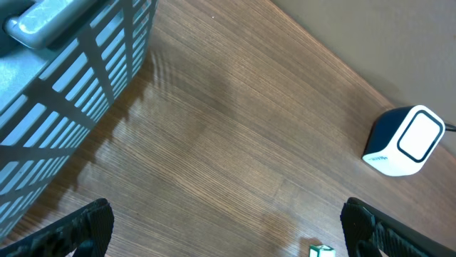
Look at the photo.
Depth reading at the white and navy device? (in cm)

About 41.0 centimeters.

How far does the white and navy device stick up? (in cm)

About 8.9 centimeters.

